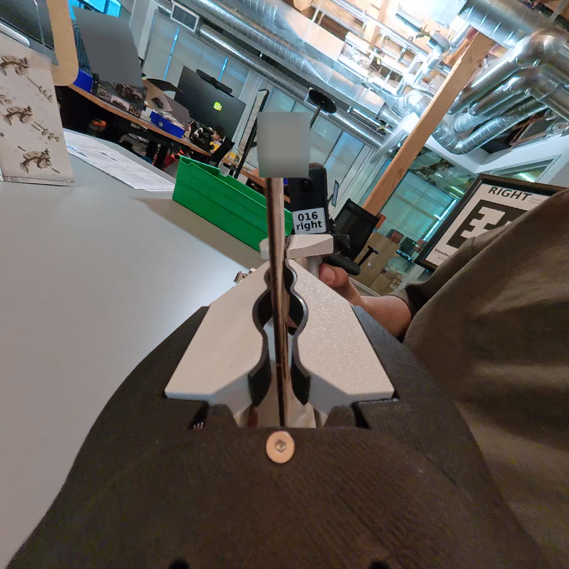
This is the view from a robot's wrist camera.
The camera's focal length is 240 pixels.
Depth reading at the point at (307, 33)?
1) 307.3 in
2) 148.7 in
2

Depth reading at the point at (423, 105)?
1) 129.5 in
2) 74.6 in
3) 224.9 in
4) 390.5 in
1

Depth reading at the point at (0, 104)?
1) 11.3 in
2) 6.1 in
1

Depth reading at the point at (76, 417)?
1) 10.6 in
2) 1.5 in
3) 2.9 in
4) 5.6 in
4

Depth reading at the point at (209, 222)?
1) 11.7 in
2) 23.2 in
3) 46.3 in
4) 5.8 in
2

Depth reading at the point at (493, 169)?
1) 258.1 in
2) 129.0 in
2

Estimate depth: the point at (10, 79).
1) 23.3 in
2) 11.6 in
2

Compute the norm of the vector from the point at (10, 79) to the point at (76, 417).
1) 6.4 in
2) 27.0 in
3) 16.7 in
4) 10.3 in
3

